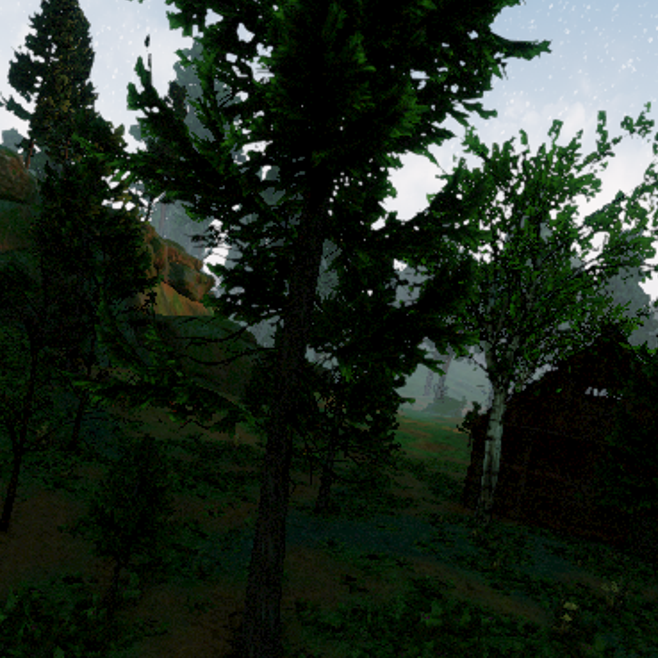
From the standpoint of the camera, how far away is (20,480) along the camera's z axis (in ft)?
54.3

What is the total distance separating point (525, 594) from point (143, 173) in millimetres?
12745

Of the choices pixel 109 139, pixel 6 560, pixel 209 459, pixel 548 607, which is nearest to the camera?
pixel 6 560

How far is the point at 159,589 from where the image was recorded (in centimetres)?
1243

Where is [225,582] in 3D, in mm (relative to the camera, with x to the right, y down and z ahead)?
(-2477, 6088, 13028)

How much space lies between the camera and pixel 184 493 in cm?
1751

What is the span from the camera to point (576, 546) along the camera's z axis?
19176mm

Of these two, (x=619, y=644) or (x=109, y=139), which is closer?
(x=619, y=644)

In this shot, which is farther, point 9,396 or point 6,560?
point 9,396

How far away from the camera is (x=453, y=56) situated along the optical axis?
29.3 ft

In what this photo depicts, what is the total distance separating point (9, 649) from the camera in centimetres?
902

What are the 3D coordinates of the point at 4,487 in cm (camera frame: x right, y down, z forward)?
(-939, 464, 1591)

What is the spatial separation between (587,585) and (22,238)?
3555 centimetres

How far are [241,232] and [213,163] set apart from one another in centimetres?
216

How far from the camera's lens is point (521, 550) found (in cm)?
1694

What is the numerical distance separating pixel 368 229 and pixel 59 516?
1123 centimetres

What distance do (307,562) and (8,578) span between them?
22.7 feet

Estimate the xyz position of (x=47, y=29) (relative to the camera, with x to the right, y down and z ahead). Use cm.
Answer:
(-2128, -2226, 4518)

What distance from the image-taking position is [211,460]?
74.6 feet

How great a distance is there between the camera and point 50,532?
14.0 metres

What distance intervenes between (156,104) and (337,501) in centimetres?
1436

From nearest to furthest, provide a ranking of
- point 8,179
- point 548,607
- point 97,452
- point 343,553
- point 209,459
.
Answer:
1. point 548,607
2. point 343,553
3. point 97,452
4. point 209,459
5. point 8,179
